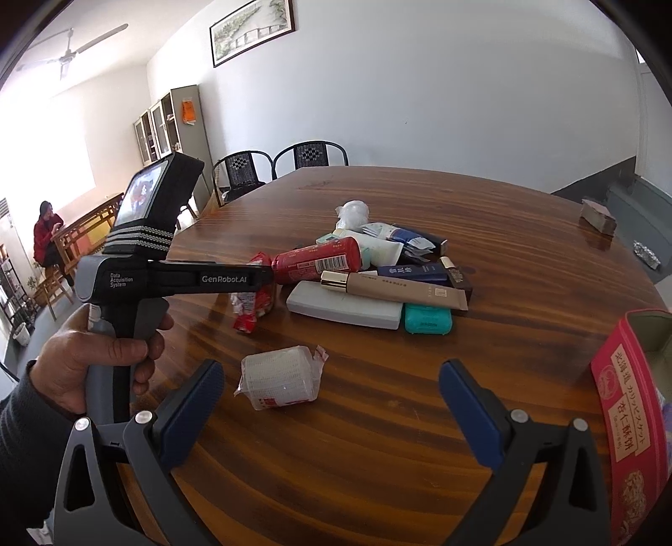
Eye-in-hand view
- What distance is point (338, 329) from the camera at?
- ~217 millimeters
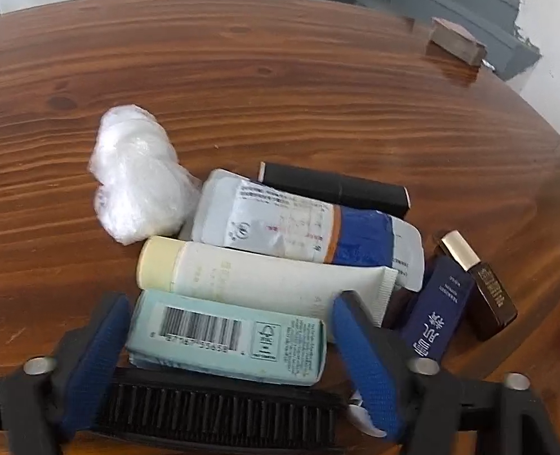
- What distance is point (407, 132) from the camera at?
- ~264 millimeters
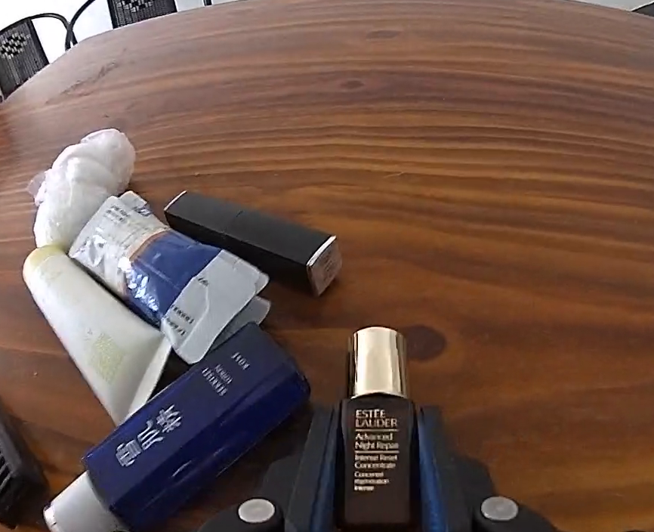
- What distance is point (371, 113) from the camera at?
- ~262 millimeters
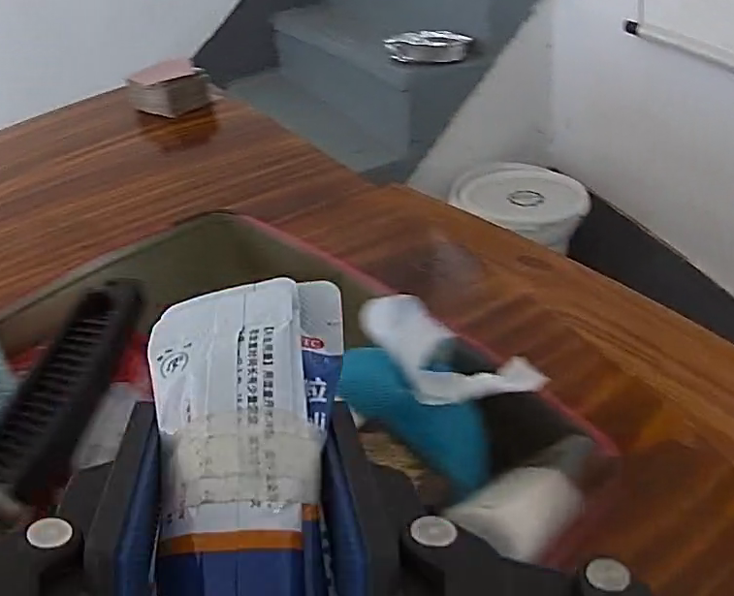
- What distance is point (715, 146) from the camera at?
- ~1002 millimeters
